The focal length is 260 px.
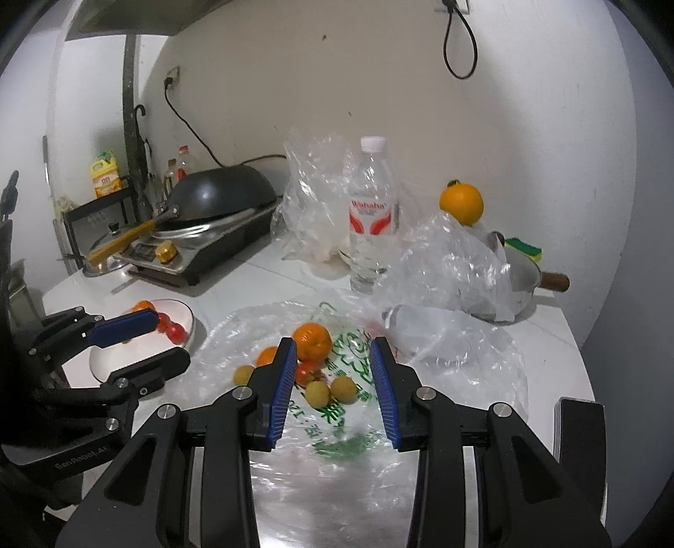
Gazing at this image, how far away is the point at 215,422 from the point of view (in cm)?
6.2

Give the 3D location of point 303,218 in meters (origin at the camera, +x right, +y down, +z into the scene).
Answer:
(-0.045, -0.085, 0.378)

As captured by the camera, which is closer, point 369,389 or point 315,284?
point 369,389

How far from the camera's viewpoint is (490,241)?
275 millimetres

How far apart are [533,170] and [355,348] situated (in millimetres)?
563

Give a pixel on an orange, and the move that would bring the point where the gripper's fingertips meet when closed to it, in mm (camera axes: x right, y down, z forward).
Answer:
(312, 341), offset (-22, 30, 131)

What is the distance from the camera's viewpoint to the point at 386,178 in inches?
11.37

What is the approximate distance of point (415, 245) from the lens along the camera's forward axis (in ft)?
0.868

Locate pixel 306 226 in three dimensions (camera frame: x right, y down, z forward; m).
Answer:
(-0.040, -0.074, 0.385)

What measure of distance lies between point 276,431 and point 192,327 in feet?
0.883

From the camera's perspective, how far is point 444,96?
444 mm

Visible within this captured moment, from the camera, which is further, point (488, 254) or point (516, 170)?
point (516, 170)

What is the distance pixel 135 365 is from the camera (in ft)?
0.349

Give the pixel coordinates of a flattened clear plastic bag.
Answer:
(442,380)

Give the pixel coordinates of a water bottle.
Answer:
[372,211]

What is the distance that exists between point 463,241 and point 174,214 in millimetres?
560

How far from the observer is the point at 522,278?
313 millimetres

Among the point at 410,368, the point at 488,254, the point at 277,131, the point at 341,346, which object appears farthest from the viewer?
the point at 277,131

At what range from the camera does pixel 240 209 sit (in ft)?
1.756

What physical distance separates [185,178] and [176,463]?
0.658 meters
